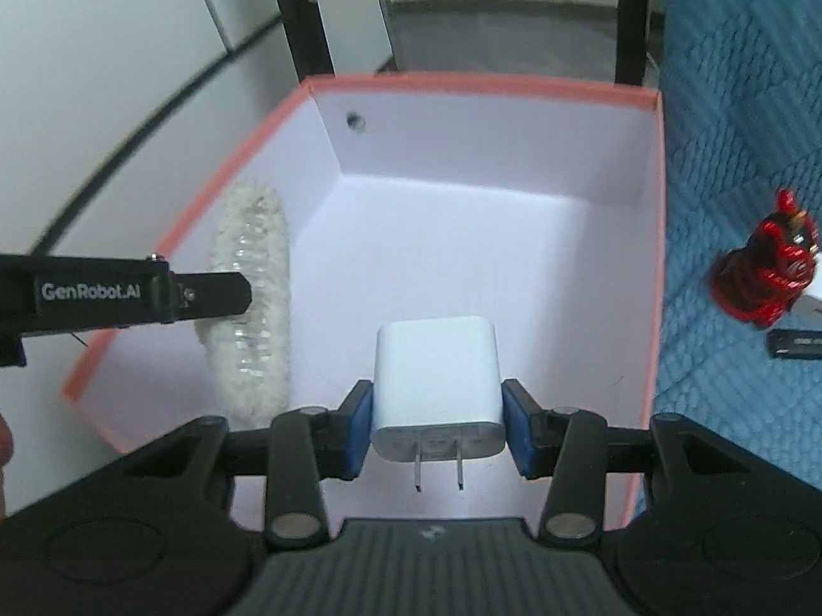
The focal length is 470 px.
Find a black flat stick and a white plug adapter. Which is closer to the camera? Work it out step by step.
Black flat stick: at (814, 342), depth ≈ 27.2 cm
White plug adapter: at (436, 387), depth ≈ 12.6 cm
Comparison: 12.6 < 27.2
Closer to the camera: white plug adapter
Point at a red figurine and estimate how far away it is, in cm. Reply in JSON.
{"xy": [765, 272], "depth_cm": 27.4}
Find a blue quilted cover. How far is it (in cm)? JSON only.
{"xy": [805, 77], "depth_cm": 23.6}
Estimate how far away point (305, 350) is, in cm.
35.9
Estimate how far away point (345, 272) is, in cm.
40.4
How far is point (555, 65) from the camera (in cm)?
138.0
